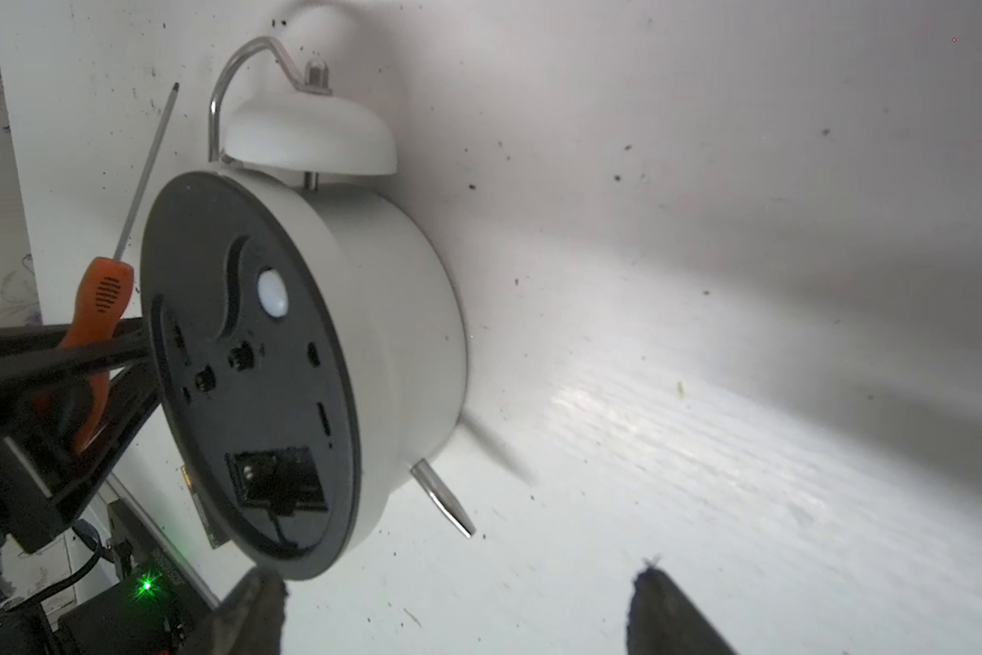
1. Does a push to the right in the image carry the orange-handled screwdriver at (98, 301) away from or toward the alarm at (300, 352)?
toward
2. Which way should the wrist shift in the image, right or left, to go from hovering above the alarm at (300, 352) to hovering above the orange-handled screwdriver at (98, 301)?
left
